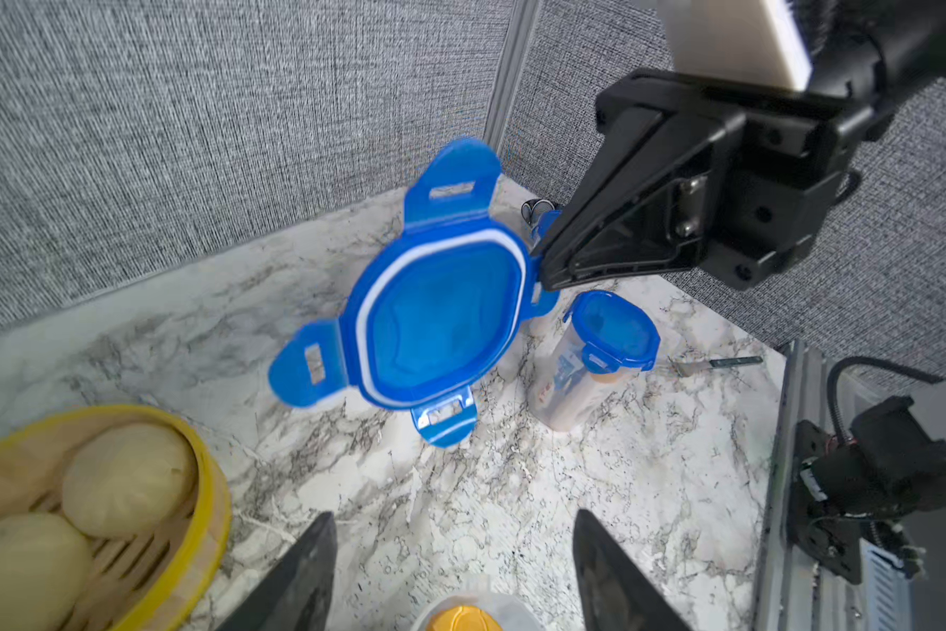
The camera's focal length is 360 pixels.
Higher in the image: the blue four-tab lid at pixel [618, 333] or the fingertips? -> The blue four-tab lid at pixel [618, 333]
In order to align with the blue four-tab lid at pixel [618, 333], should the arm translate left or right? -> Right
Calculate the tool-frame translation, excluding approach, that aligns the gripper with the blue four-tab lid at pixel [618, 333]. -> 6.2 in right, 2.6 in down
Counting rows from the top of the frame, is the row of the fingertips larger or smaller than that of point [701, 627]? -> Smaller
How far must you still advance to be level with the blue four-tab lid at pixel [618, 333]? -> 8.9 in
